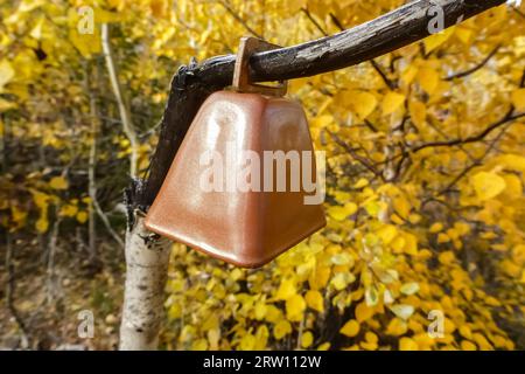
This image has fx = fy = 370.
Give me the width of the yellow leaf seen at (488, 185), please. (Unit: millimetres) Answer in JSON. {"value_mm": 42}
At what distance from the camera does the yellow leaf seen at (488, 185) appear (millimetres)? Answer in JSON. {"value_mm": 475}
